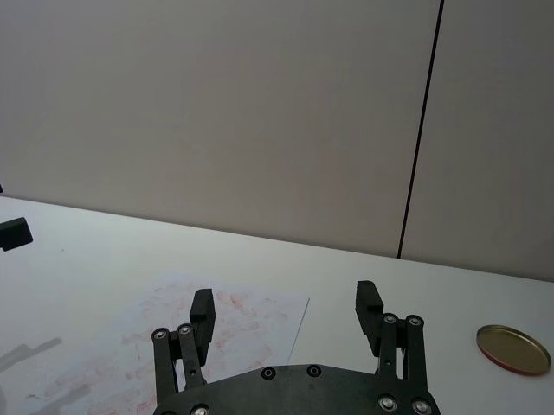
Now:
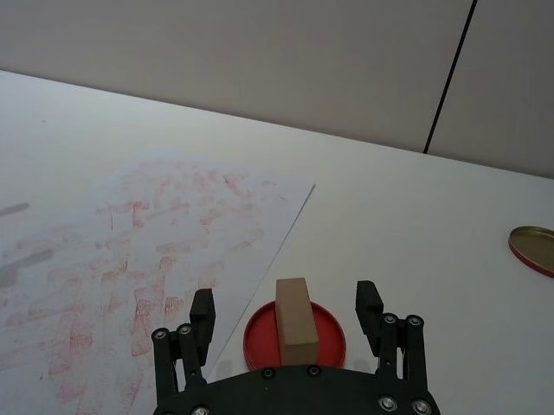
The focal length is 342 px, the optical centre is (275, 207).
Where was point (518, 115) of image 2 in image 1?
[468, 226]
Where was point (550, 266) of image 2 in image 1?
[513, 362]
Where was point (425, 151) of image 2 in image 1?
[398, 256]
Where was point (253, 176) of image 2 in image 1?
[255, 294]
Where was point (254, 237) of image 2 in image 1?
[263, 355]
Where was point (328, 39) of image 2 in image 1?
[308, 173]
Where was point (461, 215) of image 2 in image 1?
[436, 318]
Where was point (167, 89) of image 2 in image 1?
[171, 212]
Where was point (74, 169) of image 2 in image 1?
[98, 299]
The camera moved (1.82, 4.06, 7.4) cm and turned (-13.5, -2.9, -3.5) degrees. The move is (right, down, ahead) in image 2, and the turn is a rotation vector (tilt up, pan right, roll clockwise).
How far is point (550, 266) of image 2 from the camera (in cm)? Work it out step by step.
In image 1: (513, 362)
Lens distortion: small
Without the rotation = (513, 362) rotated by (13.5, 2.9, 3.5) degrees = (512, 290)
Disparity in x = 512 − 550 = -38 px
Pixels from centre = 512 − 275 = 237 px
Depth = (focal length × move right − pixels from centre × move ahead) ÷ disparity = (342 × 1.82 − 237 × 7.4) ÷ (-38) = (622.44 − 1753.8) ÷ (-38) = -1131.36 ÷ (-38) = 29.8 cm
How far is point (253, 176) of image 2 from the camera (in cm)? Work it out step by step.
In image 1: (255, 294)
Lens distortion: small
Without the rotation = (255, 294) rotated by (13.5, 2.9, 3.5) degrees = (270, 211)
Disparity in y = 211 − 176 = 35 px
Pixels from centre = 211 − 207 = 4 px
Depth = (focal length × move down − pixels from centre × move ahead) ÷ disparity = (342 × 4.06 − 4 × 7.4) ÷ 35 = (1388.52 − 29.6) ÷ 35 = 1358.92 ÷ 35 = 38.8 cm
